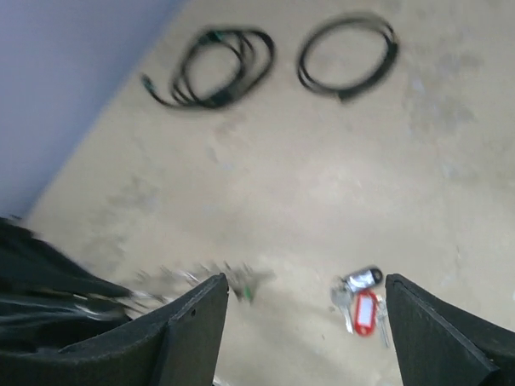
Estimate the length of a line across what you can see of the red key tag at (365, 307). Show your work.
True size ≈ 4.9 cm
Edge pixels: (364, 336), (366, 291)
Size in the image = √((366 − 364)² + (336 − 291)²) = 45 px
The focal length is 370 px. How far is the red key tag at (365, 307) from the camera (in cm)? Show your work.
Depth = focal length × true size / size in the image = 370 × 4.9 / 45 = 40.3 cm
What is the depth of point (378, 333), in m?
0.400
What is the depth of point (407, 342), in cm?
11.7
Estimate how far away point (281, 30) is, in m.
0.623
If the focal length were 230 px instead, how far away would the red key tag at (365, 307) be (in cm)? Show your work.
Depth = focal length × true size / size in the image = 230 × 4.9 / 45 = 25.0 cm
